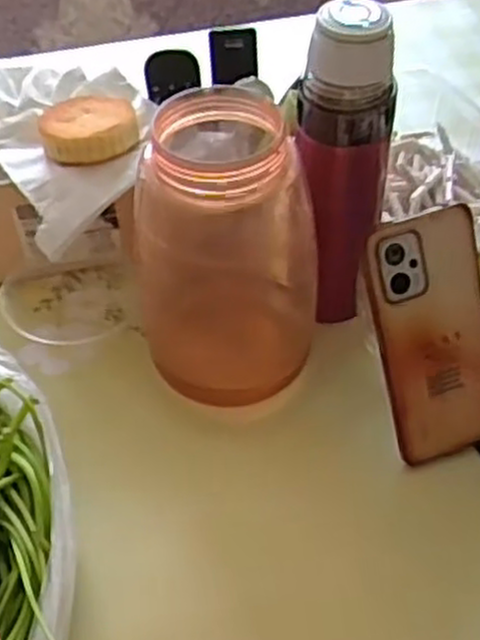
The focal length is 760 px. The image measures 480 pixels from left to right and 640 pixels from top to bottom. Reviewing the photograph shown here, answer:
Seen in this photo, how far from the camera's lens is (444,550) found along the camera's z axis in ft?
1.590

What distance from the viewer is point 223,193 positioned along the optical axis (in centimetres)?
44.7

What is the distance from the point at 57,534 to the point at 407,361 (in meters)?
0.249

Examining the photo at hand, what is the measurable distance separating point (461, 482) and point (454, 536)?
0.040 metres

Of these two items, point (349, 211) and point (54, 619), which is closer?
point (54, 619)

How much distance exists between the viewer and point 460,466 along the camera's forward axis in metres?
0.520

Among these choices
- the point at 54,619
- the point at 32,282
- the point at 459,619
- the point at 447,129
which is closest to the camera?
the point at 54,619

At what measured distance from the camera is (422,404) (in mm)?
514

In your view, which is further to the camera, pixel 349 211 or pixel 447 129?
pixel 447 129

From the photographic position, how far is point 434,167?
2.345ft

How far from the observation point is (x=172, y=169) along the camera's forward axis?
1.474 feet

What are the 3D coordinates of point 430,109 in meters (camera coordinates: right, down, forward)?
(0.195, -0.212, 0.809)

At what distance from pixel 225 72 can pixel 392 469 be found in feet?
1.086

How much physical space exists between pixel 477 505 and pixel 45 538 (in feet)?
0.920

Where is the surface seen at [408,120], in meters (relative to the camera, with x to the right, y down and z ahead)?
(0.177, -0.207, 0.829)

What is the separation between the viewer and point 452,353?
1.659ft

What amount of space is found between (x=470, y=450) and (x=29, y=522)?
30.4cm

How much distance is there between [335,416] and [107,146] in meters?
0.260

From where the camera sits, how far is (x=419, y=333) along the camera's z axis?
501 mm

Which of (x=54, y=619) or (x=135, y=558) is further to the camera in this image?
(x=135, y=558)

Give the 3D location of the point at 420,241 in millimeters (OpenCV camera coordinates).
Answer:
(113, -48, 486)

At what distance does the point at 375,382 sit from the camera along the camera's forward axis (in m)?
0.550

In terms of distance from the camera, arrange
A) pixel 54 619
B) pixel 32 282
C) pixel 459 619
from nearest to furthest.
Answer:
1. pixel 54 619
2. pixel 459 619
3. pixel 32 282
